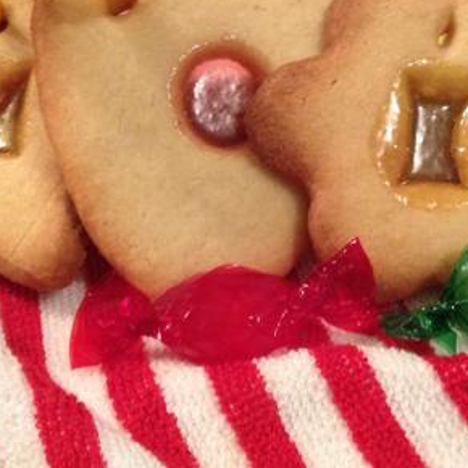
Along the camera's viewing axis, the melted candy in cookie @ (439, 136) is 35 centimetres out.
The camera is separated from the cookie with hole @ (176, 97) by 35 centimetres.
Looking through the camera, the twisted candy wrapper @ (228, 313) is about 32 centimetres away.
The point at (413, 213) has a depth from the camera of 34 centimetres.
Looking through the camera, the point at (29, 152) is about 35 centimetres away.
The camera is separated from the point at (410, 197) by 34 centimetres.
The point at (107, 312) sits 33 centimetres from the camera.
